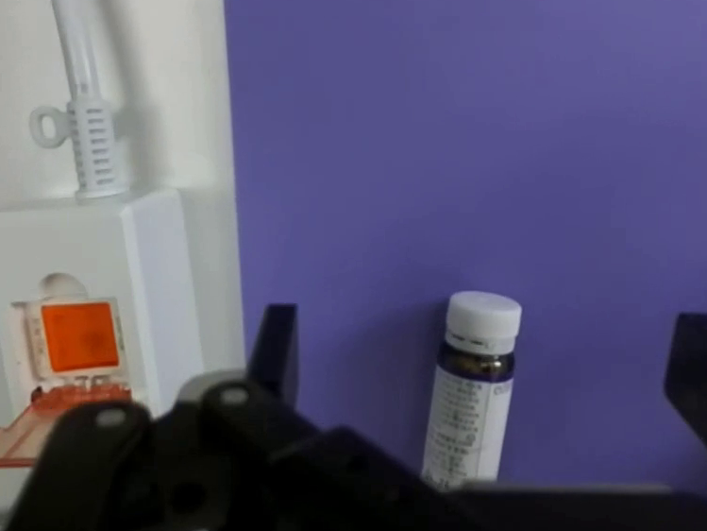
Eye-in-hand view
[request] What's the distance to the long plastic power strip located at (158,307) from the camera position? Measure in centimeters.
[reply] I'd say 20.8 cm.
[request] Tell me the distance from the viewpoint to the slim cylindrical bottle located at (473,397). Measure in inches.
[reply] Looks like 8.1 in.
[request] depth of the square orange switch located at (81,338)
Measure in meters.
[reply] 0.206 m from the camera.
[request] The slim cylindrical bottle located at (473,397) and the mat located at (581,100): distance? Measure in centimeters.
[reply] Roughly 9.5 cm.
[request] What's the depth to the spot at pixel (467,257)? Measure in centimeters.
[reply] It's about 22.2 cm away.
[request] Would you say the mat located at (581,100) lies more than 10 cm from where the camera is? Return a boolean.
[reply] true
